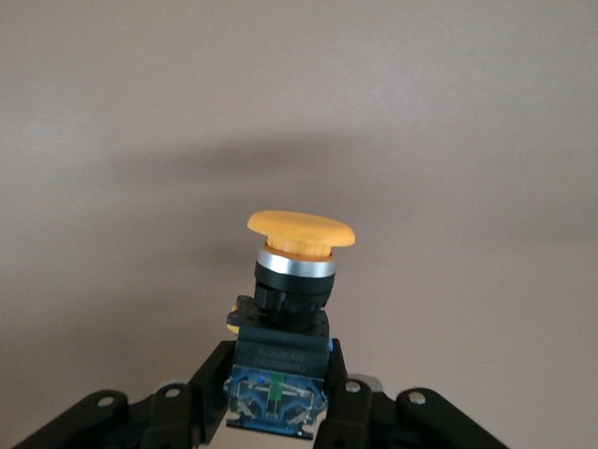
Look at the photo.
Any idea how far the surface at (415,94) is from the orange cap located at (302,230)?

approximately 22.8 cm

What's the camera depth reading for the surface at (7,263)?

approximately 36.8 cm

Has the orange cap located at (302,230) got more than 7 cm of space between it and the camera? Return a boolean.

true

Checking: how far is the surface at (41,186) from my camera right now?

approximately 34.4 cm

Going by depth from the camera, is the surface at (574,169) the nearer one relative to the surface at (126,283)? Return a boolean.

true

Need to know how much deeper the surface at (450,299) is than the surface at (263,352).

approximately 22.3 cm

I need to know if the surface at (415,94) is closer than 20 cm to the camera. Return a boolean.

false

